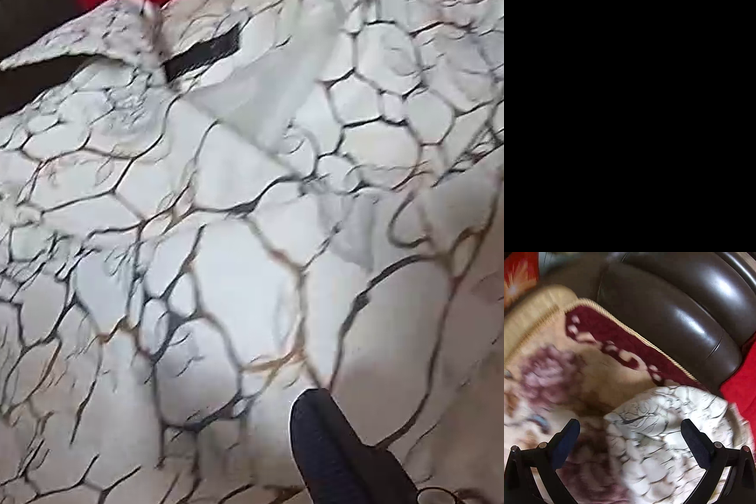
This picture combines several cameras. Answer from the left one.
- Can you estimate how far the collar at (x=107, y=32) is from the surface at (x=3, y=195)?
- approx. 10.8 cm
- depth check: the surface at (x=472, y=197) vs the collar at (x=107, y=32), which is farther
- the collar at (x=107, y=32)
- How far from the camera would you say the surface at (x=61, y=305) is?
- approx. 22.8 cm
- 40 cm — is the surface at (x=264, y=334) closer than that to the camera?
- yes
